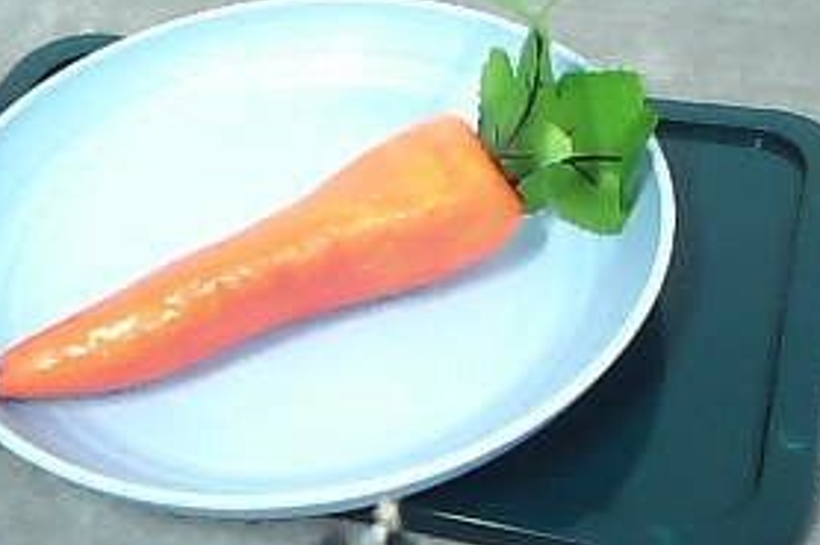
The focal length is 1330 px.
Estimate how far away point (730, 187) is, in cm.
38.2
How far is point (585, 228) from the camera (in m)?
0.365
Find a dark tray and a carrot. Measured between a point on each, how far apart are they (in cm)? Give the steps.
Dark tray: pixel (676, 475), depth ~ 31.3 cm
Carrot: pixel (420, 207), depth ~ 33.3 cm
Offset across the image ~ 8.8 cm
Depth offset = 33.3 - 31.3 = 2.0 cm
Distance = sqrt(offset across the image**2 + depth offset**2) = sqrt(8.8**2 + 2.0**2) = 9.0 cm
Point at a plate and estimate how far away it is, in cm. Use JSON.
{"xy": [199, 122], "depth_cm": 40.8}
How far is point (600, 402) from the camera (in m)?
0.331
